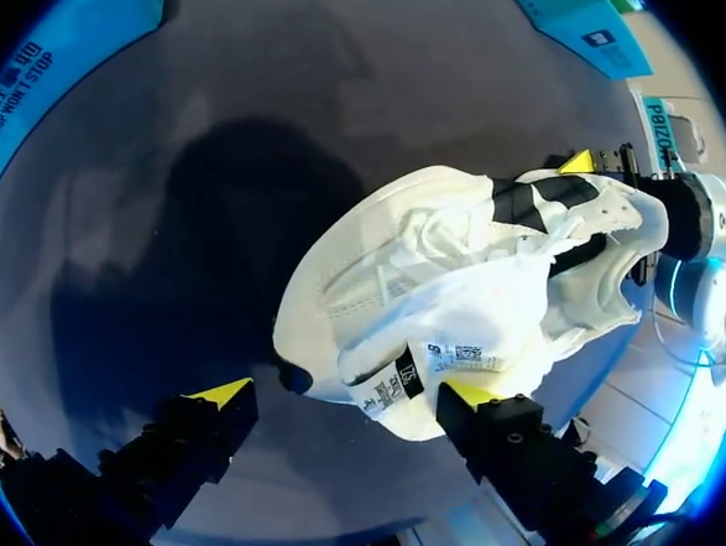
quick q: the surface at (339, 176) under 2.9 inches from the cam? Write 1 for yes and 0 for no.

0

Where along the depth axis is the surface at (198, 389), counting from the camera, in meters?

0.138 meters

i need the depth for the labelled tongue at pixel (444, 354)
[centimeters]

10.1 centimeters

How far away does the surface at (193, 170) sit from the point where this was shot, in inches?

4.6 inches

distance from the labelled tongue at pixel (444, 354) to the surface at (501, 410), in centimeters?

3.5 centimeters

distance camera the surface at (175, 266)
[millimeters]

123 millimeters

